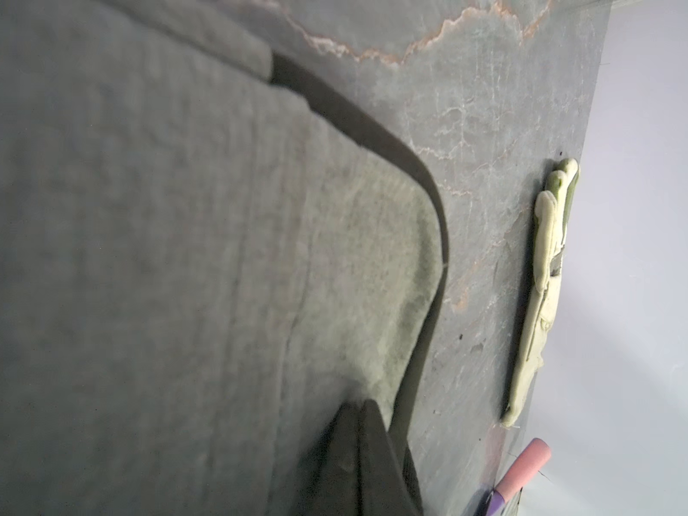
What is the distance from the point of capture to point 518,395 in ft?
1.015

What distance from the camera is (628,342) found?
390mm

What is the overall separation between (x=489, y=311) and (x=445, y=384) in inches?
2.54

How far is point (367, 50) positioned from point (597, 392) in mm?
555

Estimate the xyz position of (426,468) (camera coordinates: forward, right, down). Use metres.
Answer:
(0.188, 0.054, 0.128)

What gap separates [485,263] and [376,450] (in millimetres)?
149

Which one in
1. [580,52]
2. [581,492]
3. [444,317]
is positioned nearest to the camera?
[444,317]

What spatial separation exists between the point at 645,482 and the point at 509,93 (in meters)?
0.573

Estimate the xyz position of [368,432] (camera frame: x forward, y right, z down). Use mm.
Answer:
(78, 7, 44)

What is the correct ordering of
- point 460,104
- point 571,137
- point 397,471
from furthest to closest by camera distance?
point 571,137
point 460,104
point 397,471

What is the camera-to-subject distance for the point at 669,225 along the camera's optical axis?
34.5 centimetres

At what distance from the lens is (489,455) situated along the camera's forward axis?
0.306m

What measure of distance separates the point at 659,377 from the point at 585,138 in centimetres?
31.3

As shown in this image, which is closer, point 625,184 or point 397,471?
point 397,471

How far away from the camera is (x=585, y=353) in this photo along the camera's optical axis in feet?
1.386

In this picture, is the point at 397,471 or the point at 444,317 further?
the point at 444,317

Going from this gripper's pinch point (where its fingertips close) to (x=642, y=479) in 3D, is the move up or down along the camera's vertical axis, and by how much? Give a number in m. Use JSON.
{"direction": "down", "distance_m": 0.250}

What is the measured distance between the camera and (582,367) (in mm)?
427

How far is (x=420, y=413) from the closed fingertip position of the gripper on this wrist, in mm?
87

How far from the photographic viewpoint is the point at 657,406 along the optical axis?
0.384m

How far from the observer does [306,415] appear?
8.7 cm

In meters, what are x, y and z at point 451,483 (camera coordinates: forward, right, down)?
(0.233, 0.087, 0.170)

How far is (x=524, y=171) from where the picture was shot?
0.209 metres

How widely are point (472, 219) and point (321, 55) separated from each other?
0.391ft

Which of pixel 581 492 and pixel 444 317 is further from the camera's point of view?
pixel 581 492

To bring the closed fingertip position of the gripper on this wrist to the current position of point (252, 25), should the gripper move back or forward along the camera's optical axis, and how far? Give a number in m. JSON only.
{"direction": "back", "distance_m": 0.033}

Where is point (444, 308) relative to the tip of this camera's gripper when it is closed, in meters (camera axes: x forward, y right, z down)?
(0.062, 0.054, -0.023)
